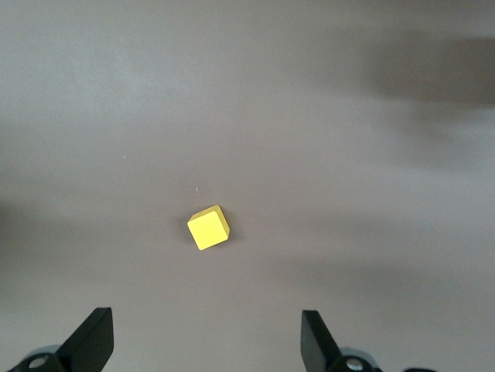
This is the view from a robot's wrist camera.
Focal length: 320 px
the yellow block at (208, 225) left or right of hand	left
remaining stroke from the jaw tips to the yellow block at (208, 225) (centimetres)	33
